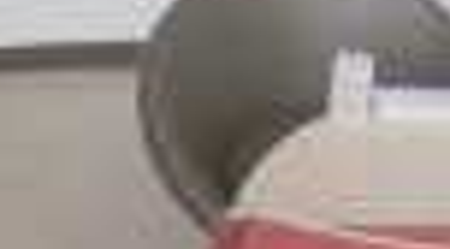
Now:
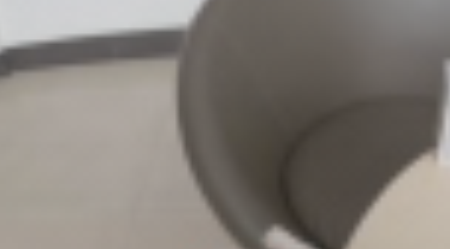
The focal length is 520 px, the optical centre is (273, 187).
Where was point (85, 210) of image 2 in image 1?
[45, 199]
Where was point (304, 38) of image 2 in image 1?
[248, 48]
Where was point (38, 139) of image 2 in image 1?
[3, 135]
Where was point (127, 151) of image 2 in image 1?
[85, 150]
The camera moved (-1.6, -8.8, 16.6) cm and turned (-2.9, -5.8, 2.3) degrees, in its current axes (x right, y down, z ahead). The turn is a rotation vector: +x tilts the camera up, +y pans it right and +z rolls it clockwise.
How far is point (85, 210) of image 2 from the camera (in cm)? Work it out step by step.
Match in image 1: (45, 199)
Lens distortion: too large to triangulate
Depth ≈ 157.3 cm
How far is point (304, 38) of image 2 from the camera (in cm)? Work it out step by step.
Match in image 1: (248, 48)
Lens distortion: too large to triangulate
Depth ≈ 96.9 cm
